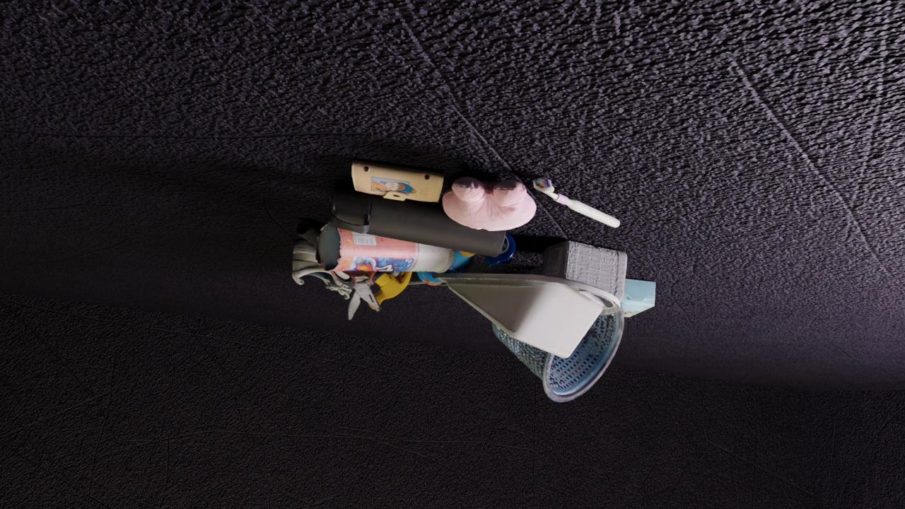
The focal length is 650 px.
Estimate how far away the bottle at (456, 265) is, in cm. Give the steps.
Opposite edges: (422, 282), (473, 253)
Physical size across the view ≈ 10.1 cm
Apparent size = √((473 - 422)² + (282 - 253)²) = 59 px
Depth = focal length × physical size / apparent size = 650 × 10.1 / 59 = 111.3 cm
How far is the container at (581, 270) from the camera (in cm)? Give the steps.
Opposite edges: (544, 250), (625, 278)
Physical size across the view ≈ 14.2 cm
Apparent size = √((625 - 544)² + (278 - 250)²) = 86 px
Depth = focal length × physical size / apparent size = 650 × 14.2 / 86 = 107.3 cm
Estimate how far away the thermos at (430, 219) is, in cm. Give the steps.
Opposite edges: (331, 204), (506, 241)
Physical size across the view ≈ 24.8 cm
Apparent size = √((506 - 331)² + (241 - 204)²) = 179 px
Depth = focal length × physical size / apparent size = 650 × 24.8 / 179 = 90.1 cm
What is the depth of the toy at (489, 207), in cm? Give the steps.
Opposite edges: (441, 201), (536, 208)
Physical size across the view ≈ 11.9 cm
Apparent size = √((536 - 441)² + (208 - 201)²) = 95 px
Depth = focal length × physical size / apparent size = 650 × 11.9 / 95 = 81.4 cm
